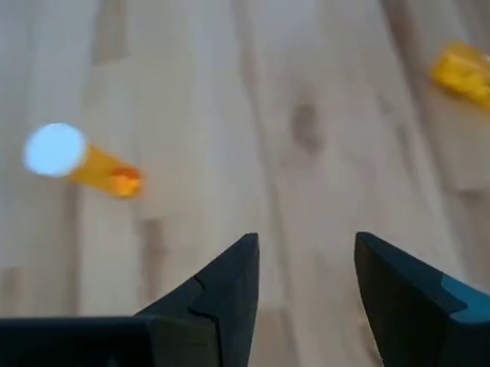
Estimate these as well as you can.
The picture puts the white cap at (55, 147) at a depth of 16.3 cm.
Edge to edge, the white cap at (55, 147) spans 3.1 cm.
